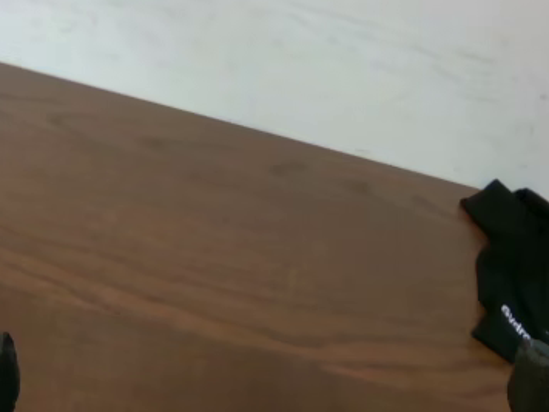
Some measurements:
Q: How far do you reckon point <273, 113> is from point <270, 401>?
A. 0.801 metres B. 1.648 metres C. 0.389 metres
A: C.
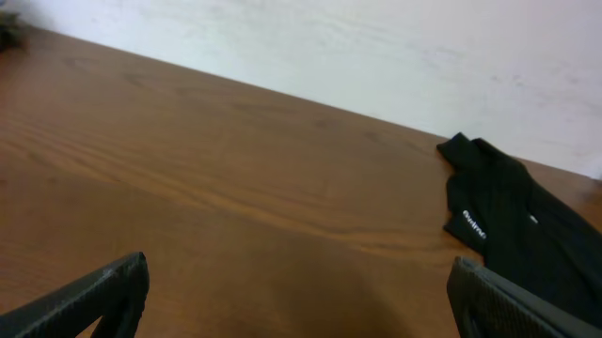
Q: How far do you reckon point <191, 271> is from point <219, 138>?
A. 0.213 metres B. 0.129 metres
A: A.
